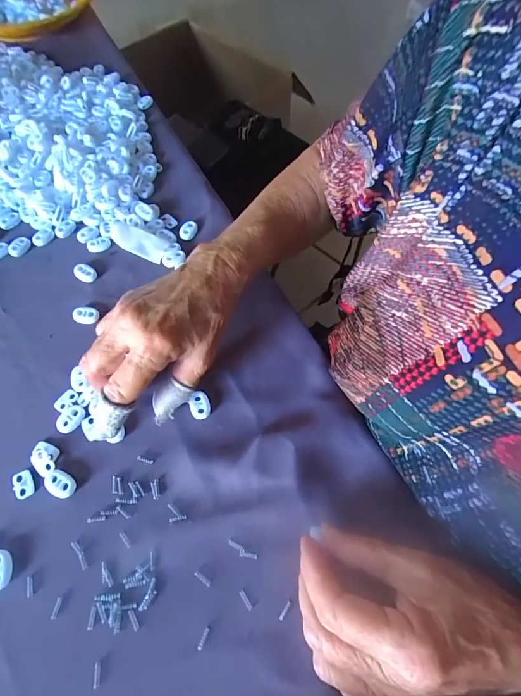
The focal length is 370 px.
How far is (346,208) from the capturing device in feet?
1.027

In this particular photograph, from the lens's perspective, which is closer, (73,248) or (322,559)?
(322,559)

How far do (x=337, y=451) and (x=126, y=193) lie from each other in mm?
319

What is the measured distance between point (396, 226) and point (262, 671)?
278 millimetres

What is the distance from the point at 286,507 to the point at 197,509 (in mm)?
60

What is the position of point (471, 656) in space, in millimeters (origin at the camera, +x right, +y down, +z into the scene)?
(95, 142, 180)

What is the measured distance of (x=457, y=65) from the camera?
7.44 inches

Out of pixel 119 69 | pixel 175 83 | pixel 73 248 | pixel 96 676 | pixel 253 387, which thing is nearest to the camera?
pixel 96 676

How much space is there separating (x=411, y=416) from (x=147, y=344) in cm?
16.4

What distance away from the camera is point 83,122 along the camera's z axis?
16.11 inches

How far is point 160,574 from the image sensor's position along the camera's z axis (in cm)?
22.6

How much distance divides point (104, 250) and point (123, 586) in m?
0.282

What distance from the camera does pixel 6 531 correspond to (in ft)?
0.732

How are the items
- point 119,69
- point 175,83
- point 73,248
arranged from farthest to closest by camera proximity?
point 175,83
point 119,69
point 73,248

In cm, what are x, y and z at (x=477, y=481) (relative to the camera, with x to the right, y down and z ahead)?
(11.6, 7.4, 21.6)

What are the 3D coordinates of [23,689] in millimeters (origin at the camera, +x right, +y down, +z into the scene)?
(-136, 195, 191)

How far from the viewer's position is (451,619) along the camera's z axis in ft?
0.620

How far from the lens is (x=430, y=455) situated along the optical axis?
0.246 metres

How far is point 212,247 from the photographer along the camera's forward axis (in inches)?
10.42

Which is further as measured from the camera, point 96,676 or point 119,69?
point 119,69

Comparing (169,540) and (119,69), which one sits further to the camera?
(119,69)

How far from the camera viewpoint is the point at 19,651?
19.8cm

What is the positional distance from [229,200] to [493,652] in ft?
2.193
